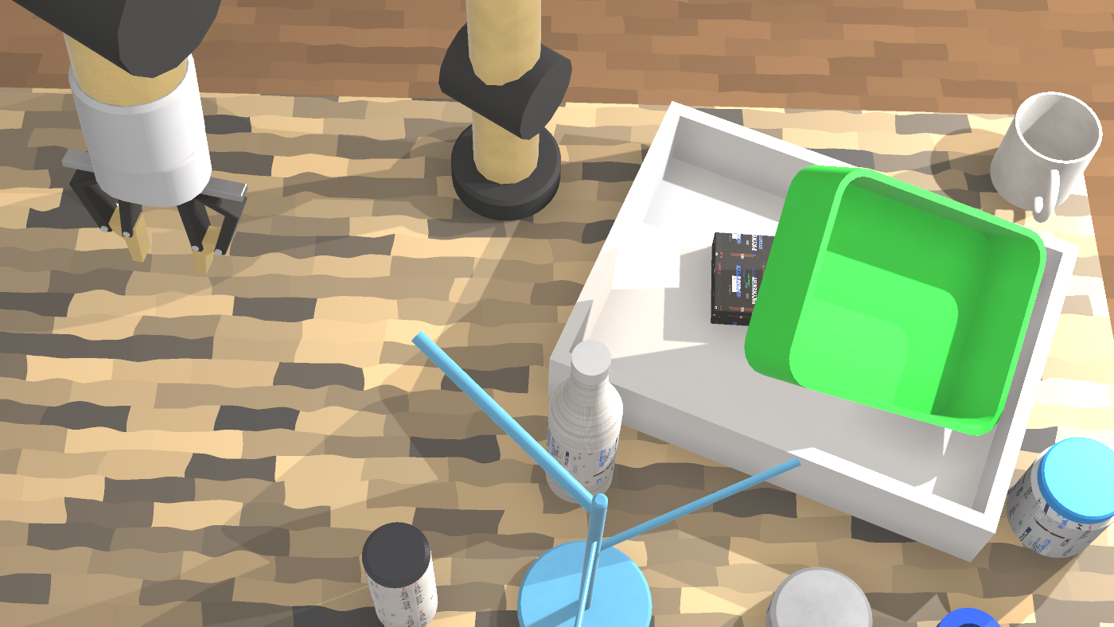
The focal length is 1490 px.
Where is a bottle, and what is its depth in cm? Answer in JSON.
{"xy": [585, 421], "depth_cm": 117.0}
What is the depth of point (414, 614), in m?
1.206
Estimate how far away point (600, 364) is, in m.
1.116
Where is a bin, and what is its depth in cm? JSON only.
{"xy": [895, 298], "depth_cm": 131.3}
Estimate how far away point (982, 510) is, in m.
1.252
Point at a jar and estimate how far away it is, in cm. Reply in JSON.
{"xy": [1064, 498], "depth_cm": 122.1}
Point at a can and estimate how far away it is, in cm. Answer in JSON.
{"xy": [400, 575], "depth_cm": 113.5}
